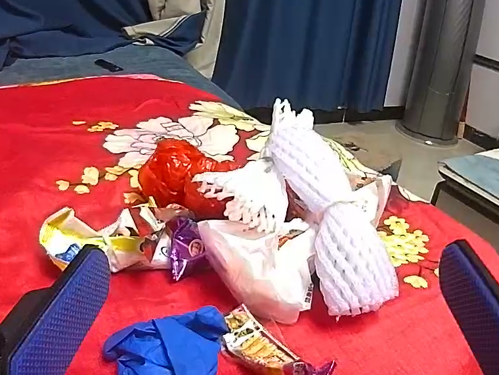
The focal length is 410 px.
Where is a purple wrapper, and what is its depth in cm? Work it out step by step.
Position in the image: (188, 254)
Edge pixels: (185, 217), (188, 274)
Size in the image = √((188 − 185)² + (274 − 217)²) = 57 px
True size ≈ 4.3 cm
Distance = focal length × true size / size in the image = 410 × 4.3 / 57 = 30.9 cm
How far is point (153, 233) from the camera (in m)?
0.288
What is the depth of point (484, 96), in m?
2.400
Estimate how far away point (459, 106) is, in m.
2.415
